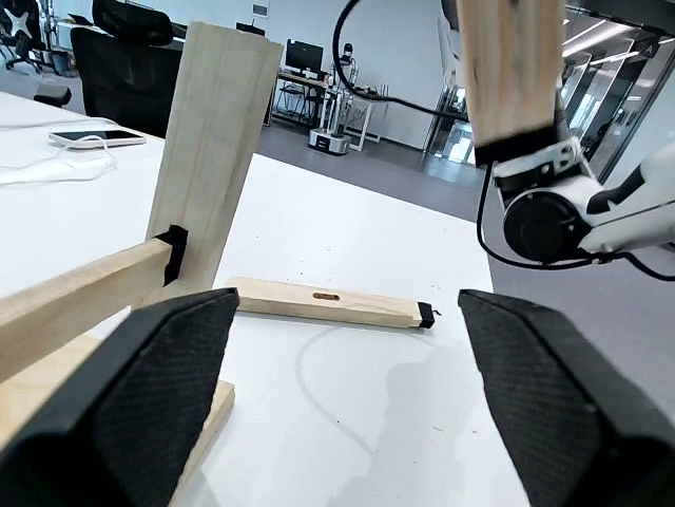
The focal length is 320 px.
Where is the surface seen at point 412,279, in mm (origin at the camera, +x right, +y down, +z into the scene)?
(101, 5, 465)

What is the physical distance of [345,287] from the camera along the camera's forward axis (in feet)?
1.338

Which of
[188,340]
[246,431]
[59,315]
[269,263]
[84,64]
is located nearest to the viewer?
[188,340]

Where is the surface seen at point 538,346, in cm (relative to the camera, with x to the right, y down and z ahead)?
(3.7, 1.3, 6.1)

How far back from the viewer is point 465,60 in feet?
0.808

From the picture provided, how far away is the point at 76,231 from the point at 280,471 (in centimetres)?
37.5

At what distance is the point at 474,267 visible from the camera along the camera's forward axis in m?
0.539

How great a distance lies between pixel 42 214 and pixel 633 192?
24.27 inches

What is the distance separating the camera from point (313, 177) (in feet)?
2.473

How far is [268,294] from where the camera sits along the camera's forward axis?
33.5 centimetres

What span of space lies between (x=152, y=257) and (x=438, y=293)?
37.4 centimetres

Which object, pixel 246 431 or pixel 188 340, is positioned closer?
pixel 188 340

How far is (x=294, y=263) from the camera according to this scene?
429 mm

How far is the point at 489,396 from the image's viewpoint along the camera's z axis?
8.0cm

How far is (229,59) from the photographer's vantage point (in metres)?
0.138

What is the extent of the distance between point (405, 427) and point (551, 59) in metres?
0.304

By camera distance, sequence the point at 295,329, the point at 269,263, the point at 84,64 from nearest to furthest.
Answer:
the point at 295,329
the point at 269,263
the point at 84,64

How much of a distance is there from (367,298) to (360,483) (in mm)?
194

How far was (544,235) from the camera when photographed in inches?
11.28

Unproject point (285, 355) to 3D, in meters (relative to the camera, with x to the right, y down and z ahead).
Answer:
(-0.054, 0.074, 0.295)

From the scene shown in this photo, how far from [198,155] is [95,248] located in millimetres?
301

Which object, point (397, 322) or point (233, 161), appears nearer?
point (233, 161)

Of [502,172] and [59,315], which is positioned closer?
[59,315]
